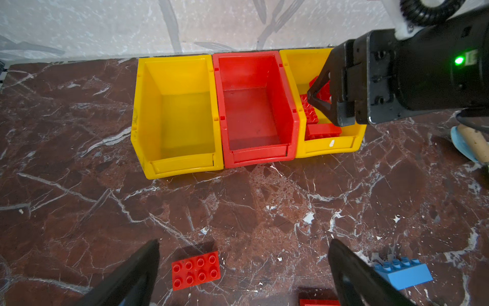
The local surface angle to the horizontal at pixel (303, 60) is 89 deg.
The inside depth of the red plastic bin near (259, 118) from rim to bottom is 7.6 centimeters.
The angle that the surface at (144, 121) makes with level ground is 88 deg.
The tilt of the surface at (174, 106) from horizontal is 1 deg.
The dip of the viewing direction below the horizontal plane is 68 deg.
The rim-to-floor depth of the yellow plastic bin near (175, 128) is 7.6 centimeters.
